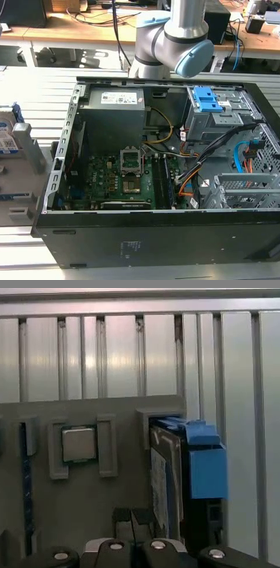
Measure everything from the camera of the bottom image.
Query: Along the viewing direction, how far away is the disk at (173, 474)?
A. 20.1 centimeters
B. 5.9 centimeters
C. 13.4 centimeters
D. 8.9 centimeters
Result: A
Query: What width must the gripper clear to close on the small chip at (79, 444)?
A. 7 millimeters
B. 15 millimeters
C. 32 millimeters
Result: C
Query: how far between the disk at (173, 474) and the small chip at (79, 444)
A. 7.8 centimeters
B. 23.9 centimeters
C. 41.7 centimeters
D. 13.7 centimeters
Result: D
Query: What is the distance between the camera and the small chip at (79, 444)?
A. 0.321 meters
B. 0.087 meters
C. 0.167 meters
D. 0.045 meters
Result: A
